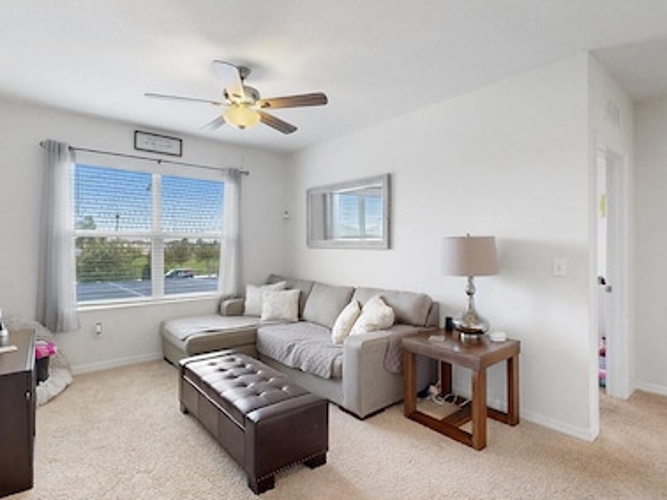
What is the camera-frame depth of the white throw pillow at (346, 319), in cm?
347.2
